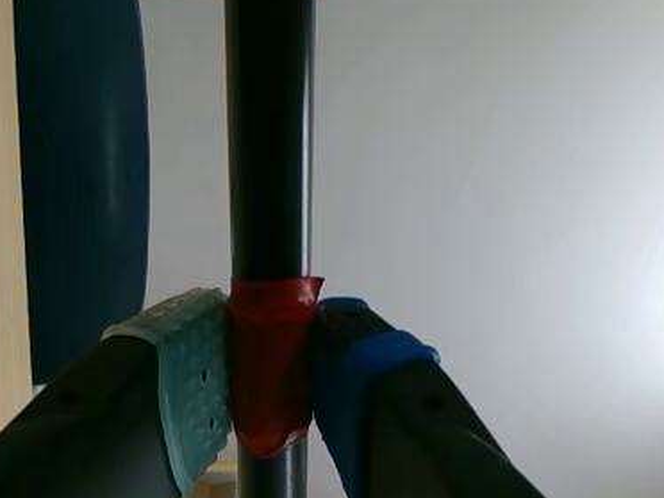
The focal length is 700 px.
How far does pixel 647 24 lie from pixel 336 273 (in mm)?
893

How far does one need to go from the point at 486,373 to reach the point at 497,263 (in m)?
0.460

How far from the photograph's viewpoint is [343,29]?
1.376 m

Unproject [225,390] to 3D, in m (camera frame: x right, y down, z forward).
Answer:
(-0.018, 0.024, 0.117)

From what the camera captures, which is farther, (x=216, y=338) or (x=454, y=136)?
(x=454, y=136)

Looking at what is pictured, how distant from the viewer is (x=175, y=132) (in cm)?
156.4

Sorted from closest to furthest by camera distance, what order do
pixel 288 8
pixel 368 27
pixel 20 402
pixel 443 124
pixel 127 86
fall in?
pixel 288 8, pixel 20 402, pixel 127 86, pixel 368 27, pixel 443 124

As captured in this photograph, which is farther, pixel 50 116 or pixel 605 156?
pixel 605 156

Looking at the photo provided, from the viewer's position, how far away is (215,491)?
2553 millimetres

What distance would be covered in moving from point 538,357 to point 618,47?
94.8 centimetres

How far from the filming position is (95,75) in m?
0.664

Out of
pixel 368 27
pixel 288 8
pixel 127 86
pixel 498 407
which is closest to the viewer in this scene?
pixel 288 8

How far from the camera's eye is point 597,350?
196.4 cm

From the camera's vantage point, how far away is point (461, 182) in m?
1.589

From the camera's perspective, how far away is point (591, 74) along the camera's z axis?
1.398 metres

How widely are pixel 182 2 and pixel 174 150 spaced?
340 mm

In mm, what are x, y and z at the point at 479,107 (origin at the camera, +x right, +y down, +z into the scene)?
(304, -289, 1464)

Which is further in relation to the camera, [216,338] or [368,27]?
[368,27]

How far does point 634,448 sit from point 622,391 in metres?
0.360

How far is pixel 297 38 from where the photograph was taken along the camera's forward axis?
10.3 cm

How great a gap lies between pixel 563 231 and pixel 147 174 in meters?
1.199

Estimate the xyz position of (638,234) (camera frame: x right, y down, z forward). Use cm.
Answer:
(73.2, -3.3, 166.5)

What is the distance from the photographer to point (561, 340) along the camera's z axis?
6.363 feet
